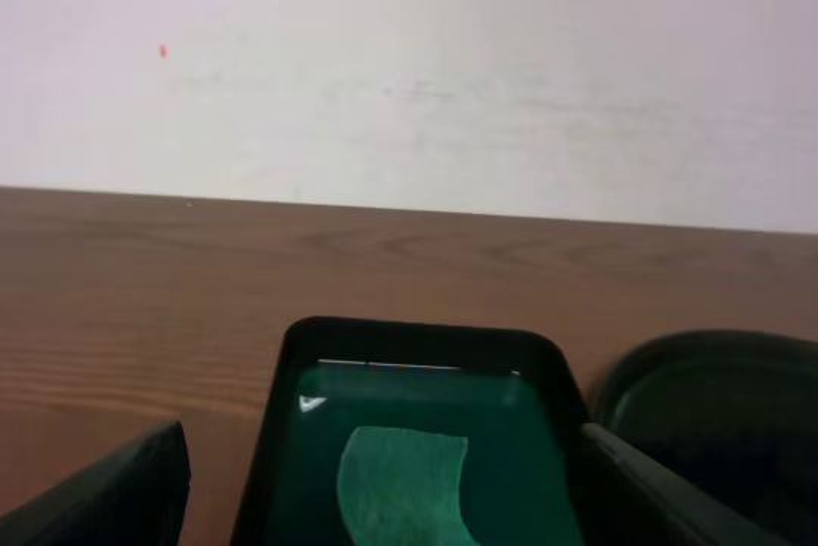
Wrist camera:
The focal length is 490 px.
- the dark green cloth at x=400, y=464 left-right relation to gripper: Right.
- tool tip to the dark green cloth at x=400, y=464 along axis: 0.116 m.
